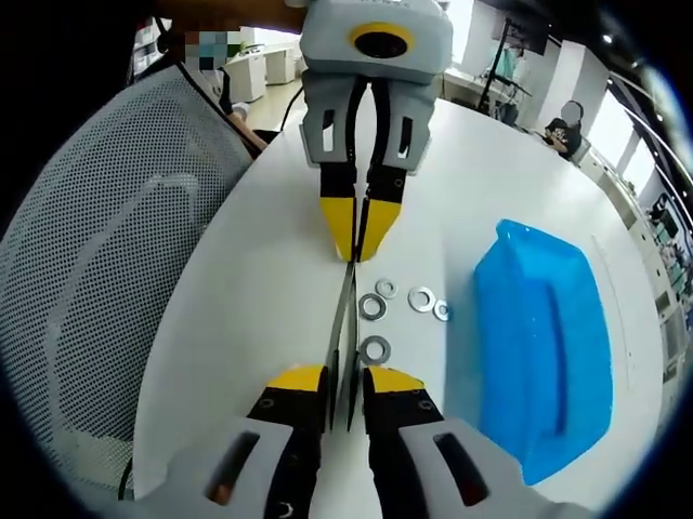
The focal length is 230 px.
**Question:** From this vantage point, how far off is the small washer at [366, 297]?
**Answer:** 15.0 centimetres

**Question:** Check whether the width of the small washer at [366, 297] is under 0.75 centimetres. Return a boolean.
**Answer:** false

